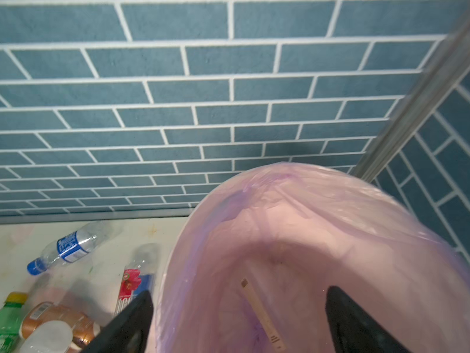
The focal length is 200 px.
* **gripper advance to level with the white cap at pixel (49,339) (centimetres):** 11.7
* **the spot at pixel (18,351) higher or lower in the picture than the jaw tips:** lower
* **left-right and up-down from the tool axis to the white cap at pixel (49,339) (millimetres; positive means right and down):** -293, 252
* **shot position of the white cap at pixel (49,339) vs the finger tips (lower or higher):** lower
